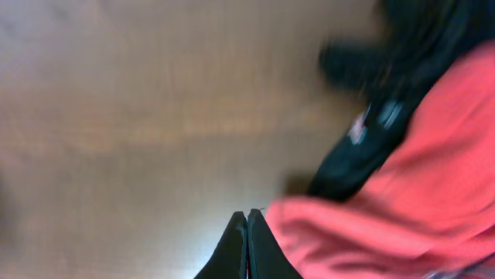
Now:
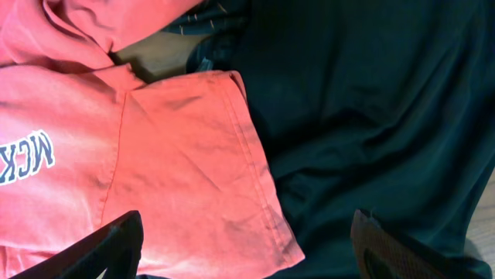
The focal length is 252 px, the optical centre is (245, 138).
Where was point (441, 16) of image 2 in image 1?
out of view
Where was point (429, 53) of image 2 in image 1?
out of view
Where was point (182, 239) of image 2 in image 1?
out of view
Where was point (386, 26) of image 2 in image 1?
out of view
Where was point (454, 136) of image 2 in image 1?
out of view
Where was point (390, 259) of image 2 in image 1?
on the gripper
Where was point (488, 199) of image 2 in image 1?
out of view
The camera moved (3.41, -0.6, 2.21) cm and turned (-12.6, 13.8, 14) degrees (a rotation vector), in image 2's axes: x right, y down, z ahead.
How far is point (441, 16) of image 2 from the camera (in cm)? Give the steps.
In image 1: out of view, so can't triangulate
Estimated depth ≈ 26.2 cm
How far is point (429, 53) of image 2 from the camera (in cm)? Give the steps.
In image 1: out of view, so can't triangulate
Estimated depth ≈ 26.5 cm
